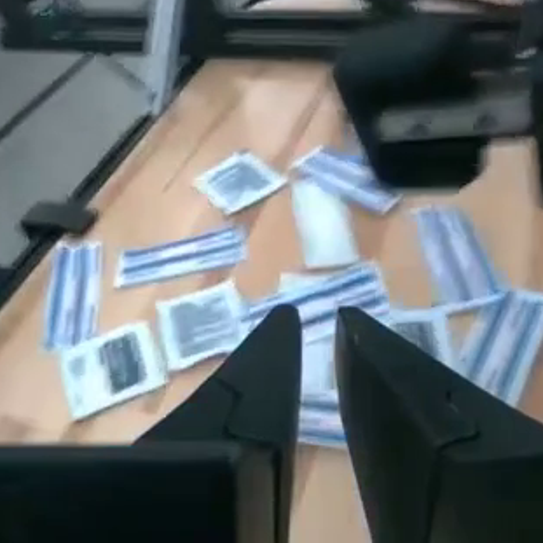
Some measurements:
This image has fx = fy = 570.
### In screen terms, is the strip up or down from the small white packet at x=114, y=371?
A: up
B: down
A

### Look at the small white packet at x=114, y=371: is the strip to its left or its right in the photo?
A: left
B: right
B

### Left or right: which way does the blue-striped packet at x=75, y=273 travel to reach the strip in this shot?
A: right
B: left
A

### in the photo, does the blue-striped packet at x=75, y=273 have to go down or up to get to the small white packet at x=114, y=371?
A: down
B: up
A

